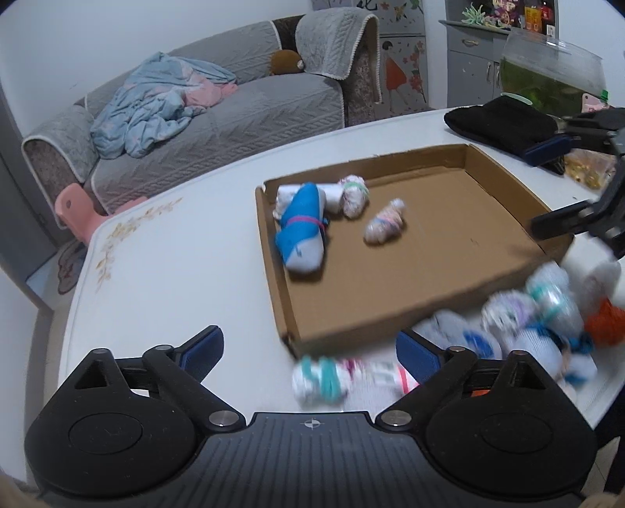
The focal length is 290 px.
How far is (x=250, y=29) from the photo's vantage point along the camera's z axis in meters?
1.213

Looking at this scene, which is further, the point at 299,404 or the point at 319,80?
the point at 319,80

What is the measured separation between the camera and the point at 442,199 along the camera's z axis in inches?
13.99

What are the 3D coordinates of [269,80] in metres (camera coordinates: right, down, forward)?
(-0.223, -0.930, 1.277)

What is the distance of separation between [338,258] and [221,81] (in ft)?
4.710

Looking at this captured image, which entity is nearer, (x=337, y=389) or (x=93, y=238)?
(x=337, y=389)

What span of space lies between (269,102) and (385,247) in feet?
3.358

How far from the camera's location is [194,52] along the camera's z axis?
118.7 cm

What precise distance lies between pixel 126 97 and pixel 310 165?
120.2cm

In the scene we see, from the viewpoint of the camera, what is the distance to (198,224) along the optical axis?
0.410 m

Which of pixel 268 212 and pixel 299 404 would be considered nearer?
pixel 299 404

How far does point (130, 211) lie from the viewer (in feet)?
1.611

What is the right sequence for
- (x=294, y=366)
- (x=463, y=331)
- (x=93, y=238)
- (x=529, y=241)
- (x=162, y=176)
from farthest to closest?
(x=162, y=176), (x=93, y=238), (x=529, y=241), (x=294, y=366), (x=463, y=331)

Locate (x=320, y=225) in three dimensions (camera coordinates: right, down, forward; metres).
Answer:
(0.008, -0.038, 0.301)

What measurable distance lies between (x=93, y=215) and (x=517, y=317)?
4.286 feet

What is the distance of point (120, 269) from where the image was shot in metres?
0.374

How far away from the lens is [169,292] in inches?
12.87

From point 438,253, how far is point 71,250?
193.6cm

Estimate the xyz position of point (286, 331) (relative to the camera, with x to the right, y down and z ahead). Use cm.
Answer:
(-2.0, 5.1, 21.0)

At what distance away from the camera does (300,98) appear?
1080mm

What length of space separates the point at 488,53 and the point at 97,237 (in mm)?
1676

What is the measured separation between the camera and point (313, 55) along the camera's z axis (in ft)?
3.735

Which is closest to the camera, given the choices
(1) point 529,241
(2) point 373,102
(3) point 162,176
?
(1) point 529,241
